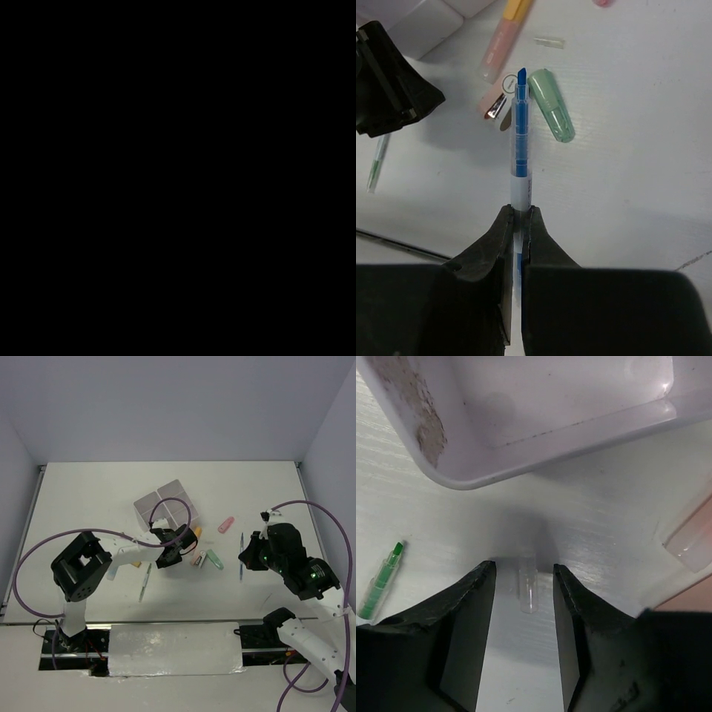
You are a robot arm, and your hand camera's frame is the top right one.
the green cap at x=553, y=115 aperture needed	2.7 centimetres
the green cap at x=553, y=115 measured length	8.7 centimetres
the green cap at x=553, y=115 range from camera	32.2 centimetres
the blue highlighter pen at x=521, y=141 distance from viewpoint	11.9 centimetres
